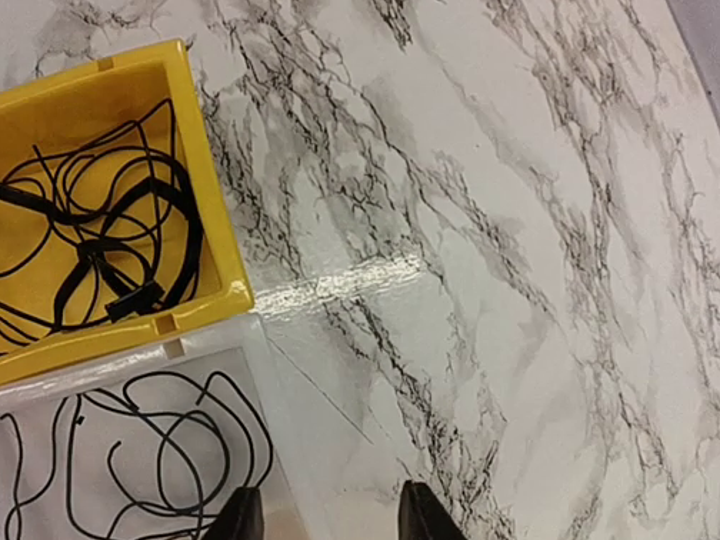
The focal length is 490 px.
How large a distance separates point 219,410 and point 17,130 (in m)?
0.172

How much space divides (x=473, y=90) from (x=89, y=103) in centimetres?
23.4

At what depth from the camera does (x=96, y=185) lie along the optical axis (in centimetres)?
23.6

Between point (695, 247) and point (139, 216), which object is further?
point (695, 247)

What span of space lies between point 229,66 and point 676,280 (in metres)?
0.361

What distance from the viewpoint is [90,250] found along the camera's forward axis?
0.204m

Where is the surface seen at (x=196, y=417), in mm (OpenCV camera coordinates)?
(-85, 78, 240)

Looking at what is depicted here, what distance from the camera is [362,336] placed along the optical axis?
0.885 feet

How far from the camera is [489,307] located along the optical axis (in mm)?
291

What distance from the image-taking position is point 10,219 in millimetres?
222

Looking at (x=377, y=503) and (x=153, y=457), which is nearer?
(x=153, y=457)

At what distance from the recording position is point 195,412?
0.782 feet

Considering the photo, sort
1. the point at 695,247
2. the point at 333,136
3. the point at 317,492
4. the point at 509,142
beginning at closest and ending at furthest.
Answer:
1. the point at 317,492
2. the point at 333,136
3. the point at 509,142
4. the point at 695,247

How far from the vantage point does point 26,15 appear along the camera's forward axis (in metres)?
0.236

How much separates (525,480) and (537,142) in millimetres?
224

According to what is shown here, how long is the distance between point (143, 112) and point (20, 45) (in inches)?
4.95

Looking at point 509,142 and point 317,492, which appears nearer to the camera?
point 317,492

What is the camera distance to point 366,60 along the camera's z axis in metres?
0.289

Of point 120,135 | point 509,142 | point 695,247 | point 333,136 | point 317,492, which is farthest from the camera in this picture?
point 695,247

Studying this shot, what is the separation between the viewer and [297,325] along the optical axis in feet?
0.858

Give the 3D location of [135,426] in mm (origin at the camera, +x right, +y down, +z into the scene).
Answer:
(-117, 83, 231)

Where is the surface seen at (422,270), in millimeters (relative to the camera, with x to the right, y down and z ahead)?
(36, 0, 283)

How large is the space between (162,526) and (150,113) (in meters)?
0.217
